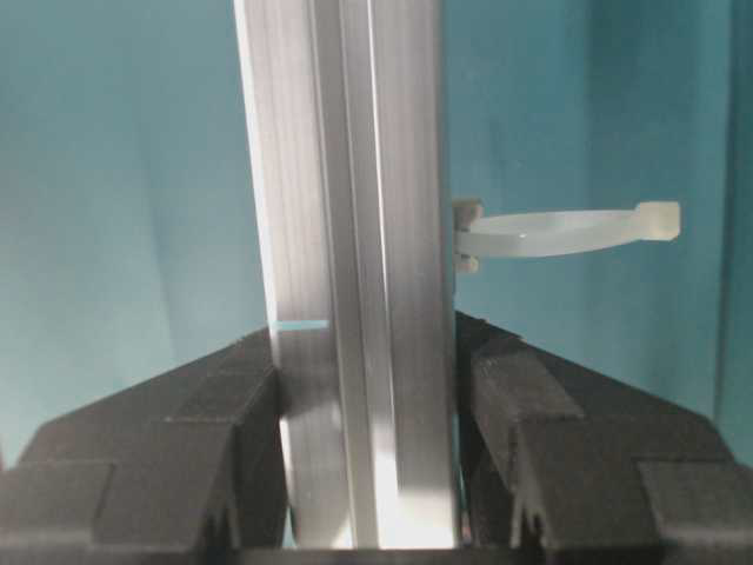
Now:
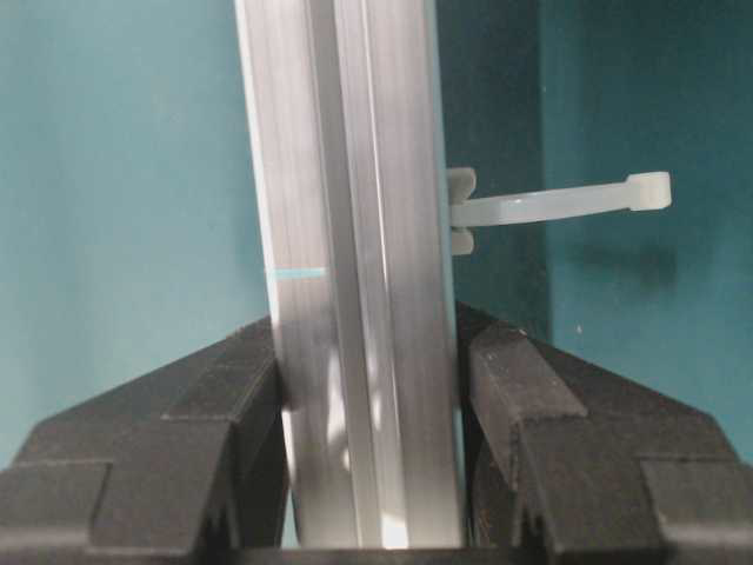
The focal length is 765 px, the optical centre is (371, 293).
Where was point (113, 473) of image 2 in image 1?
on the gripper
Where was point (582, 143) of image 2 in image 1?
[505, 79]
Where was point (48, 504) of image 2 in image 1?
on the gripper
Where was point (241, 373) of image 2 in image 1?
on the gripper
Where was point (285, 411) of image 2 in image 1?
moved
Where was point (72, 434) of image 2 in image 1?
on the gripper
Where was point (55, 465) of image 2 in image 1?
on the gripper
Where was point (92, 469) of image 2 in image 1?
on the gripper
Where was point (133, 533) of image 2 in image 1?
on the gripper
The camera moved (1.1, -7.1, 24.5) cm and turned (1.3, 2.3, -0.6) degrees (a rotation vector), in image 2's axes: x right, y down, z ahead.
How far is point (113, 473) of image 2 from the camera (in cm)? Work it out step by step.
In image 1: it moves with the camera, so can't triangulate
Estimated depth ≈ 7.7 cm
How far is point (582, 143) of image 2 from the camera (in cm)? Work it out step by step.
In image 1: (505, 79)
Lens distortion: small
Without the rotation = (505, 79) rotated by (-1.3, -2.3, 0.6) degrees = (475, 100)
Shift in x = 475 − 582 = -107 px
Pixels from centre = 475 − 371 = 104 px
Depth = (focal length × move right − pixels from centre × move ahead) ÷ shift = (765 × 1.1 − 104 × 24.5) ÷ (-107) = (841.5 − 2548) ÷ (-107) = -1706.5 ÷ (-107) = 15.9 cm
